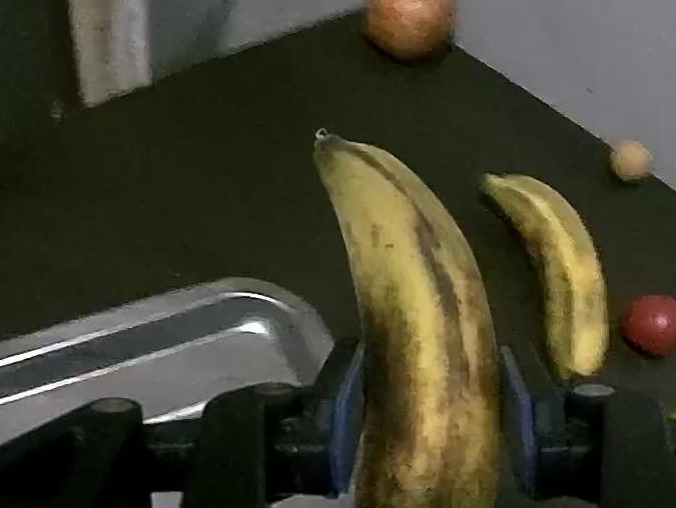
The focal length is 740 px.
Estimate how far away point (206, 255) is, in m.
0.37
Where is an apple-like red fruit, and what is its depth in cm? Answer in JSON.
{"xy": [411, 14], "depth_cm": 50.4}
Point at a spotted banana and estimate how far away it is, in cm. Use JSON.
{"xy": [416, 317], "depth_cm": 14.6}
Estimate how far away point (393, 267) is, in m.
0.15
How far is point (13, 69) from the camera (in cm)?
105.2
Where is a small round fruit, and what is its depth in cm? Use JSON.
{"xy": [628, 159], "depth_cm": 46.4}
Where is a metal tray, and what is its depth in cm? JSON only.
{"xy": [97, 367], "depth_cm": 30.7}
